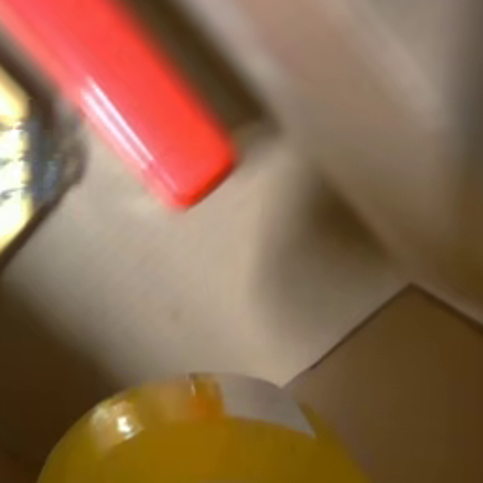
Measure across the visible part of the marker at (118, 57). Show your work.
Actual size ≈ 2.1 cm
Edges: (72, 99), (146, 32)
Size in pixels = √((146 - 72)² + (99 - 32)²) = 100 px
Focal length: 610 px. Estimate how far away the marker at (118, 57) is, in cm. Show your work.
Depth = focal length · actual size / size in pixels = 610 · 2.1 / 100 = 12.8 cm
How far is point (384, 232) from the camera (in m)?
0.170
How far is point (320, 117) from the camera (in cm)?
12.8
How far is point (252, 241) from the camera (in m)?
0.180
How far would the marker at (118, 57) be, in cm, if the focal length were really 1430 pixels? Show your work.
Depth = focal length · actual size / size in pixels = 1430 · 2.1 / 100 = 30.0 cm
